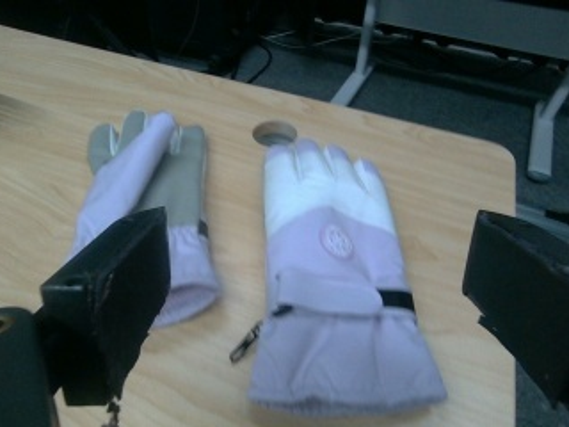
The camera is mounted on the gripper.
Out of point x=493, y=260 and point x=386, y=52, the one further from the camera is point x=386, y=52.
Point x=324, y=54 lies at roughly 1.85 m from the camera.
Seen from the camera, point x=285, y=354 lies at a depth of 0.23 m.
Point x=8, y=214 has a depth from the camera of 0.34 m.
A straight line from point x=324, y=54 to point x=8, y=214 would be 1.75 m long.
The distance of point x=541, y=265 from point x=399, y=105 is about 1.62 m.
